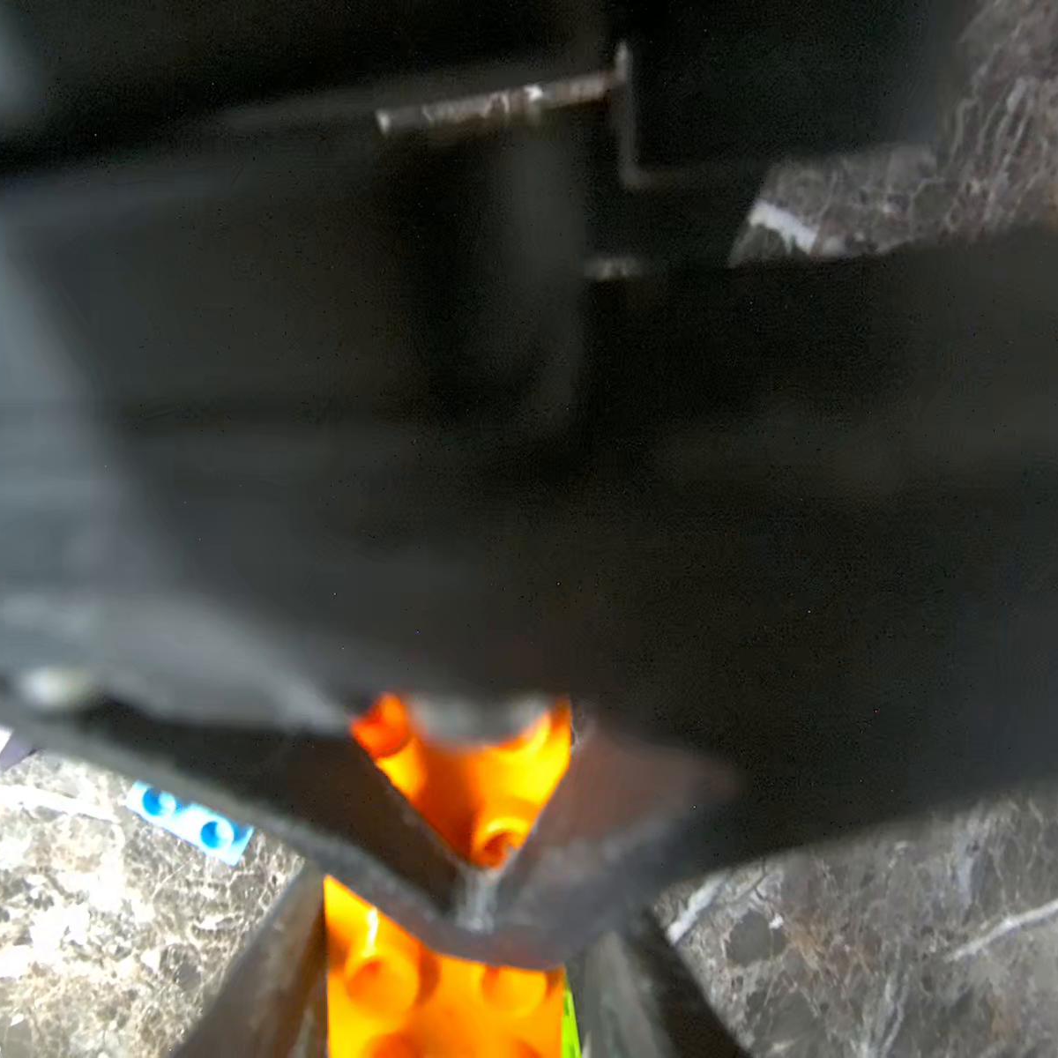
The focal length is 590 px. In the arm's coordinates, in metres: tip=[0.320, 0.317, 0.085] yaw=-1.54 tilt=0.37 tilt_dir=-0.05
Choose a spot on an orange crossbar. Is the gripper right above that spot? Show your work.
Orange crossbar: at (435, 1000)
Where the gripper would land: (452, 882)
Gap right in the picture ≈ -0.003 m
Gap up in the picture ≈ -0.004 m
Picture right, in the arm's axes = (cos(yaw), sin(yaw)) = (cos(-1.54), sin(-1.54)) = (0.031, -1.000)
Picture up, in the arm's axes = (-sin(yaw), cos(yaw)) = (1.000, 0.031)
Move = gap right × picture right + gap up × picture up = -0.003 × (0.031, -1.000) + (-0.004) × (1.000, 0.031) = (-0.004, 0.003) m
Target = tip + move = (0.320, 0.317) + (-0.004, 0.003) = (0.316, 0.320) m
Distance to move = √((-0.004)² + 0.003²) = 0.005 m
Lined up (within 0.02 m)? 0.005 < 0.02, so yes
